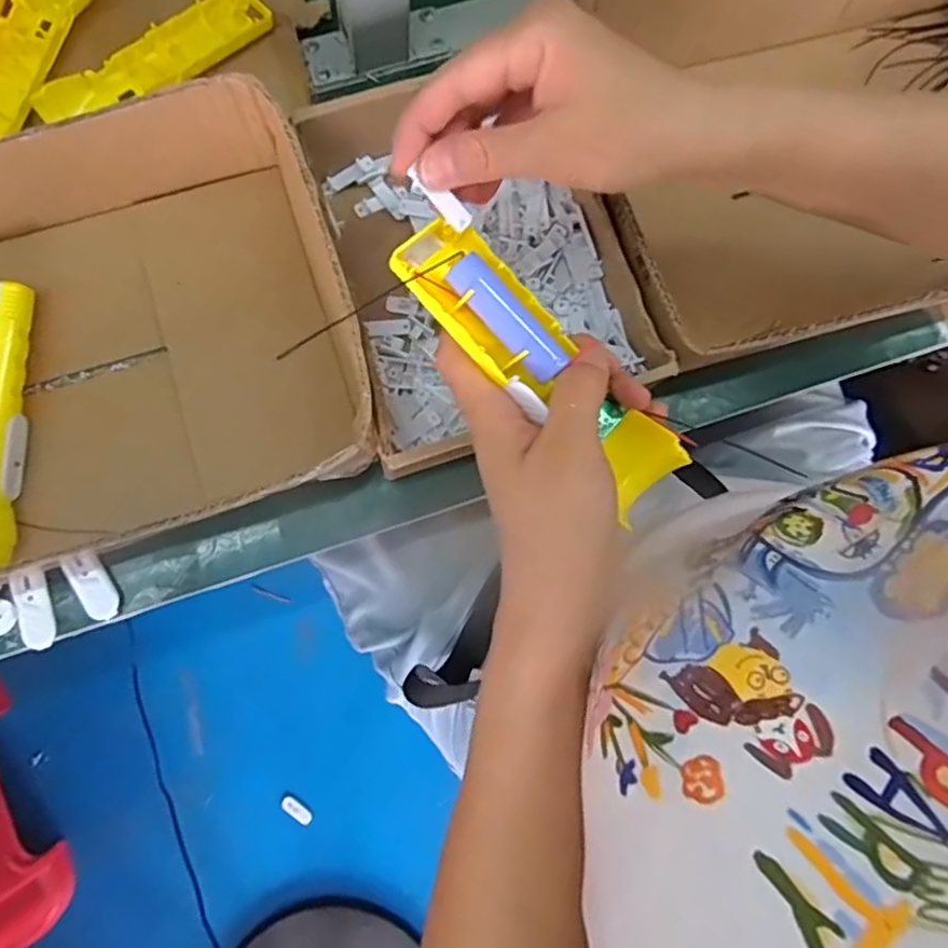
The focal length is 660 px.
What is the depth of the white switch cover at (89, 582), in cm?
39.3
